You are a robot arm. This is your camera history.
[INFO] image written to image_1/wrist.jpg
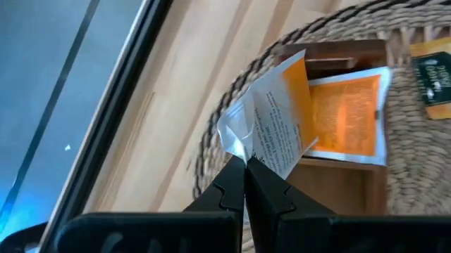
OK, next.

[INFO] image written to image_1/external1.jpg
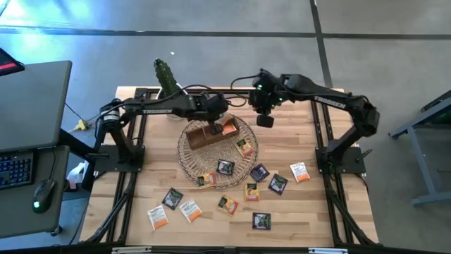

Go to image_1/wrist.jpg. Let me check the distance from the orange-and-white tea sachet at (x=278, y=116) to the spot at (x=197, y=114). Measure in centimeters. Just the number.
14.9
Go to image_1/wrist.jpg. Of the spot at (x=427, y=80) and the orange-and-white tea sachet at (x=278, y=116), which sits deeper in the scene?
spot at (x=427, y=80)
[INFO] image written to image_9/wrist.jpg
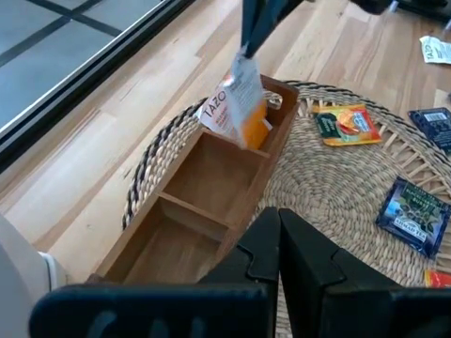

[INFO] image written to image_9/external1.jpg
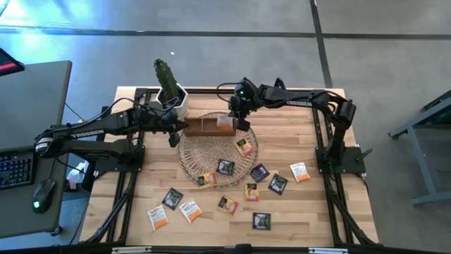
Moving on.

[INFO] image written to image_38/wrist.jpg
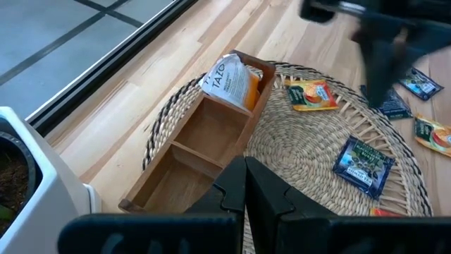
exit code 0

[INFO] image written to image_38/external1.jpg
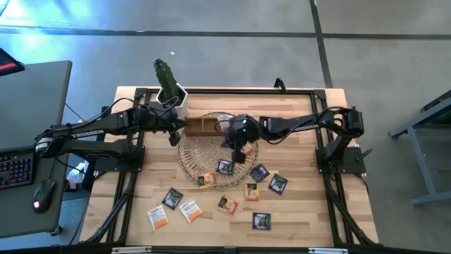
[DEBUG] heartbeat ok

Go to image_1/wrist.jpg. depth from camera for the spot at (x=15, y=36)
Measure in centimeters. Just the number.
174.0
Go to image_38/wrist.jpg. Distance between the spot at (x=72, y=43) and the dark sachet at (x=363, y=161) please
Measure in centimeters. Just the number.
195.3
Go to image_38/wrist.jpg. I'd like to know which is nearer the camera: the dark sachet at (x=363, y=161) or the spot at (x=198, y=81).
dark sachet at (x=363, y=161)
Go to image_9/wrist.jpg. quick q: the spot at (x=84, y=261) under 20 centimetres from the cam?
No
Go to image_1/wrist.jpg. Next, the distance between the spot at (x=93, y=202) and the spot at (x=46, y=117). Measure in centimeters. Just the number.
180.4
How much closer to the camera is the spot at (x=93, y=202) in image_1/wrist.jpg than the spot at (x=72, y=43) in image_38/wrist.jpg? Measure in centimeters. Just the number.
133.9
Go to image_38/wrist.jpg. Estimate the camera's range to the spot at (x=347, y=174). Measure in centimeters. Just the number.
29.1
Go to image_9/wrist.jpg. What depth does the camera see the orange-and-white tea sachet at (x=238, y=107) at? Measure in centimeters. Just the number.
27.7
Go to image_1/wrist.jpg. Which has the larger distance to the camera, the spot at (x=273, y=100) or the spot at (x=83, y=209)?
spot at (x=83, y=209)
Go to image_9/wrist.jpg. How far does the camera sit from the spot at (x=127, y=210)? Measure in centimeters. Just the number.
30.1
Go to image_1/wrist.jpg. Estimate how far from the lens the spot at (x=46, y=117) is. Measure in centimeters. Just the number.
164.7
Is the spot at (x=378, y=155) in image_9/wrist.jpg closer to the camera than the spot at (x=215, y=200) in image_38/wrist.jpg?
No
